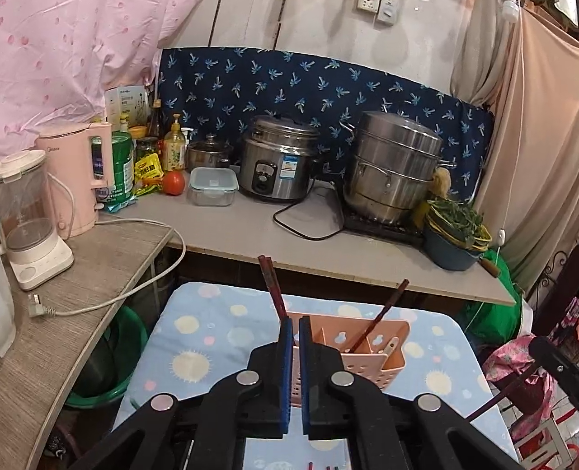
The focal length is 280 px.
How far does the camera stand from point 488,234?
0.72 m

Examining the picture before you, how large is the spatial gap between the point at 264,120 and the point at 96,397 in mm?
867

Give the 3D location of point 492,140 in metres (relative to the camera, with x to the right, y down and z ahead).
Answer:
(0.855, -0.417, 0.900)

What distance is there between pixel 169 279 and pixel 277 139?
0.53m

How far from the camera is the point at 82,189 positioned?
1.614 feet

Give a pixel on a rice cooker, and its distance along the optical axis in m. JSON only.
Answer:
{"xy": [280, 164], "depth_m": 0.823}

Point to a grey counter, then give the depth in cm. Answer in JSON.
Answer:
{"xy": [250, 225], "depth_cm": 75.7}

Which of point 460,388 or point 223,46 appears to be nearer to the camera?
point 460,388

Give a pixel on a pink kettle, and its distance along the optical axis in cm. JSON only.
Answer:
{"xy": [74, 175], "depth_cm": 45.8}

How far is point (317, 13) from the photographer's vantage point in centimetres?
88.7

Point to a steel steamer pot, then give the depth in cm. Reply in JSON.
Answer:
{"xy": [393, 166], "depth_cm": 72.9}

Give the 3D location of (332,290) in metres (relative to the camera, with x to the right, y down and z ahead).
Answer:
(0.109, 0.139, 0.688)

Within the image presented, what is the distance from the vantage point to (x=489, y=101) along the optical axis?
89.2 centimetres

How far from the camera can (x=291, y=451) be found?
29.5 centimetres

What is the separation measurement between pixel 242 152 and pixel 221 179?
4.62 inches

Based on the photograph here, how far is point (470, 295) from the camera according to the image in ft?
2.18

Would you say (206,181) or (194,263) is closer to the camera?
(194,263)

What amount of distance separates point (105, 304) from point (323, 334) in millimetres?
349

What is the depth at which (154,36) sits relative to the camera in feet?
2.42

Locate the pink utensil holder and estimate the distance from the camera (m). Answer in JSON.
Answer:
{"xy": [368, 342], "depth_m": 0.356}

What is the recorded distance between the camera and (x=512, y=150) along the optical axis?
0.83 meters

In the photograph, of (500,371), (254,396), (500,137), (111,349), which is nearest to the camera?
(254,396)
